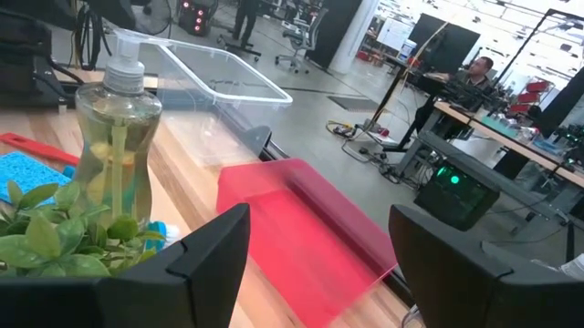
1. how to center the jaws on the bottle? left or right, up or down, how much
5.8 inches left, 0.6 inches up.
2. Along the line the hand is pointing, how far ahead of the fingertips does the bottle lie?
5.3 inches.
